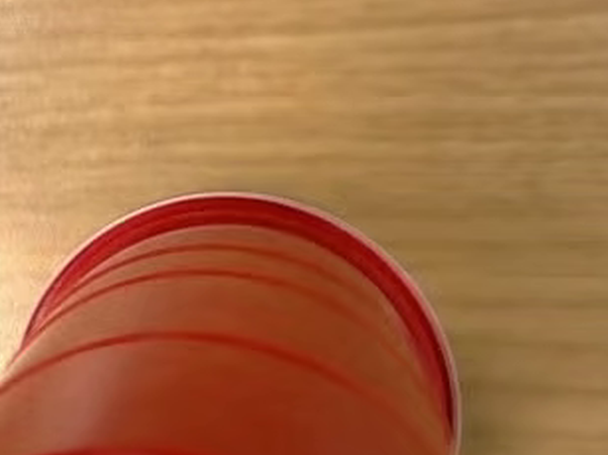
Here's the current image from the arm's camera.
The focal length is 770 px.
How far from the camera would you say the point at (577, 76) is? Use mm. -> 157
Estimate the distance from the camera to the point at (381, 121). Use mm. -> 157
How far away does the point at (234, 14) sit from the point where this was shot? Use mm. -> 154
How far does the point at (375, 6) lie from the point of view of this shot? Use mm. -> 155
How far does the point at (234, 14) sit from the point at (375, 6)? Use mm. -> 27
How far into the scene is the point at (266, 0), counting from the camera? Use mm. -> 154
